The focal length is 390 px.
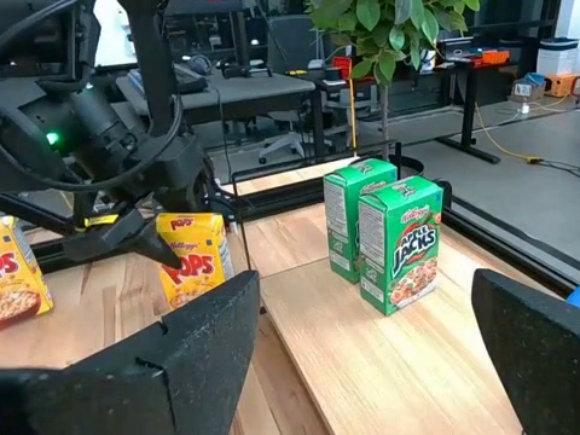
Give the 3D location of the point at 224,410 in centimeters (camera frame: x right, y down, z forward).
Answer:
(-1.3, 4.0, 8.3)

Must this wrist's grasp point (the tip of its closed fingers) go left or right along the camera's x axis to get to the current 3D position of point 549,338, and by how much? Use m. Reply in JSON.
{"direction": "right", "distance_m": 0.025}

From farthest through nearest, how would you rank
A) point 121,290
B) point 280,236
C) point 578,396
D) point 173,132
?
point 280,236 > point 121,290 > point 173,132 > point 578,396

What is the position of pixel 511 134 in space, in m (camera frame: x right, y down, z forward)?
(2.300, -0.862, 3.841)

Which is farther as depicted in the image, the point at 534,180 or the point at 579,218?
the point at 534,180

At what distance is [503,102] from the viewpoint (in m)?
5.017

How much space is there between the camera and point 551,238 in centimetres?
216.4

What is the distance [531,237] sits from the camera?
2.202 m

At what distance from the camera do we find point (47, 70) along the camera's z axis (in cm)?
33.9

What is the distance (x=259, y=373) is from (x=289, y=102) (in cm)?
83.8

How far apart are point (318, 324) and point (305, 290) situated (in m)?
0.057

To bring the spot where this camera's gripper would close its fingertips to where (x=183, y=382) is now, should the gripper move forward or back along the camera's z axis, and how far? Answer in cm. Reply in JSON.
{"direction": "back", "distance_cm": 4.1}

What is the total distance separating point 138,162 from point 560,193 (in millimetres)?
3080

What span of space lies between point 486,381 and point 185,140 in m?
0.355

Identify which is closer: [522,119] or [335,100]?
[335,100]

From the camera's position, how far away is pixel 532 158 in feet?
10.571

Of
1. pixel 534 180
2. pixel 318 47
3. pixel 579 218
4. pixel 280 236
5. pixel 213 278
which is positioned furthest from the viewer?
pixel 318 47

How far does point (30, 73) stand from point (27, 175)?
8.6 centimetres

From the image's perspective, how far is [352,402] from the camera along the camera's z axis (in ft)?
1.029

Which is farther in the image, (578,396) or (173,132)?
(173,132)

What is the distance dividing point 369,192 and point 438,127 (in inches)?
172.84

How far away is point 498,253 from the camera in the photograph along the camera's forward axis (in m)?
0.527

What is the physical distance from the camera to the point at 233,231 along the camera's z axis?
2.224 feet

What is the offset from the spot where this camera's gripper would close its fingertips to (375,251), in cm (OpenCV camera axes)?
(5.8, 1.4, 26.1)

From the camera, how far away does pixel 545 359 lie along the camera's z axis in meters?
0.070

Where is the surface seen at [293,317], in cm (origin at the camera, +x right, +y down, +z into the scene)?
(0.4, 10.3, 41.0)

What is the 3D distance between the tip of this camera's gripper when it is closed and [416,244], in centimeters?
28.1
